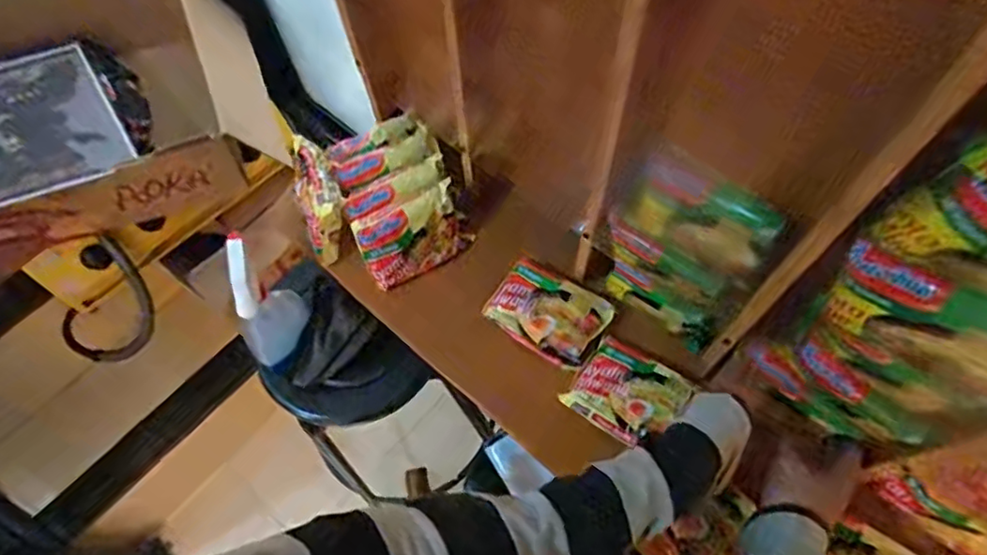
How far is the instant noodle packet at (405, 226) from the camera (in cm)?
69.7
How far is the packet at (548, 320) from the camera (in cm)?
67.2
